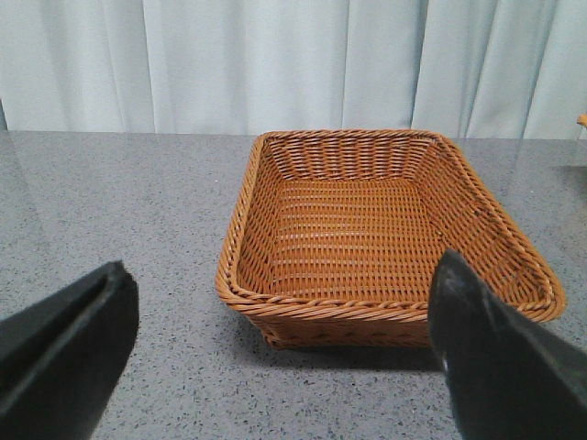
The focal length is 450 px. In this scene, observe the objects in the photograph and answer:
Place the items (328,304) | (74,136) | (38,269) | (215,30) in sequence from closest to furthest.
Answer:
(328,304), (38,269), (215,30), (74,136)

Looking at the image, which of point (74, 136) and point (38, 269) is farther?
point (74, 136)

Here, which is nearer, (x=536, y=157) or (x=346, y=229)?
(x=346, y=229)

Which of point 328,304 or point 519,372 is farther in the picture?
point 328,304

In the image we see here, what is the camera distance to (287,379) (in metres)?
0.323

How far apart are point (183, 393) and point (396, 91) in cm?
56.9

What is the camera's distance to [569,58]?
0.694m

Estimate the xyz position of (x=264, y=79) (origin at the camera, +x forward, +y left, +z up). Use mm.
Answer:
(728, 48, 195)

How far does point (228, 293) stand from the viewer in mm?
301

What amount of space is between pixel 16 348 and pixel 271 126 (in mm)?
718

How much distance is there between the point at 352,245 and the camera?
457 millimetres

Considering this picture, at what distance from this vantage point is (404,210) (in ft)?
1.707

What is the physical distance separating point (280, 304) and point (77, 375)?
0.220m

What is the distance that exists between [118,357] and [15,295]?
1.235 ft

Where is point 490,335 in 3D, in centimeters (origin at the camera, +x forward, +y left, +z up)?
(8.1, -3.5, -2.4)

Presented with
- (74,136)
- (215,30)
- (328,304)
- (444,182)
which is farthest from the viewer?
(74,136)

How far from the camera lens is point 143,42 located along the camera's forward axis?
69.2 centimetres

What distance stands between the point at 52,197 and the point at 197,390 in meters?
0.367

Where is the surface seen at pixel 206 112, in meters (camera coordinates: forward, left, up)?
(0.752, 0.146, 0.146)

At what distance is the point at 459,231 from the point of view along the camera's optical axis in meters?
0.441

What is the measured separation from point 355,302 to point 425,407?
0.087 metres

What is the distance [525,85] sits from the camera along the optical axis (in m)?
0.732

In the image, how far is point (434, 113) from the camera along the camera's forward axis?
73.8cm
